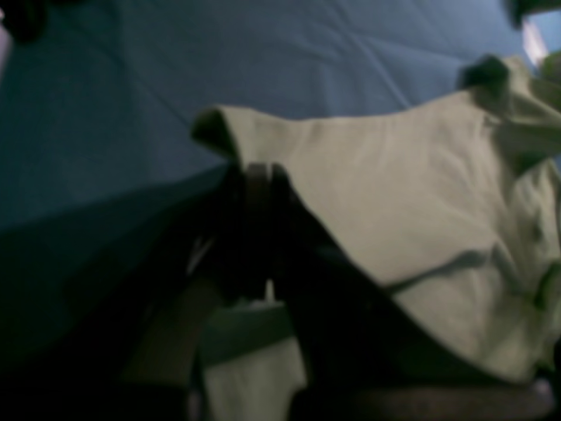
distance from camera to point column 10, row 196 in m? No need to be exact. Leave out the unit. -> 0.11
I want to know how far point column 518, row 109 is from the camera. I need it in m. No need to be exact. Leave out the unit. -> 0.38
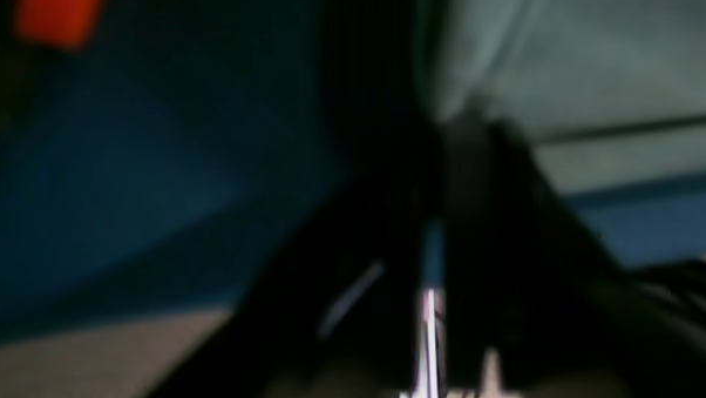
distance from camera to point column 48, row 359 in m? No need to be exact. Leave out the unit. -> 0.83
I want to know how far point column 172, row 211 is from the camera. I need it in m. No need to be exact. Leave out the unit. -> 0.12
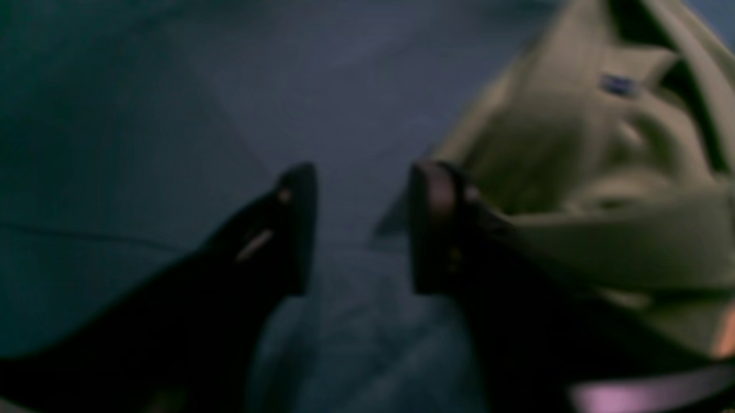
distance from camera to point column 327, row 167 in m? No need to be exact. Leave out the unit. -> 0.17
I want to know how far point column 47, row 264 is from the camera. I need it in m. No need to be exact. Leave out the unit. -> 0.15
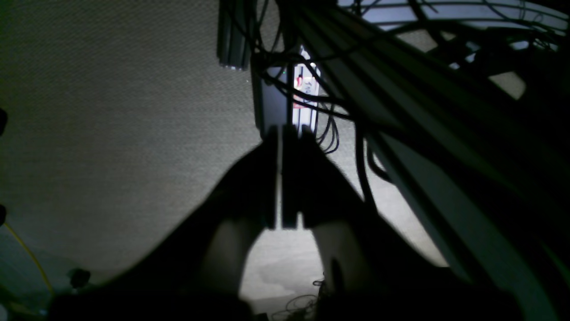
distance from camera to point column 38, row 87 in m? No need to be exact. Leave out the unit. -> 0.53
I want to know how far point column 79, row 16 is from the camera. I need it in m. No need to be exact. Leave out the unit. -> 0.46
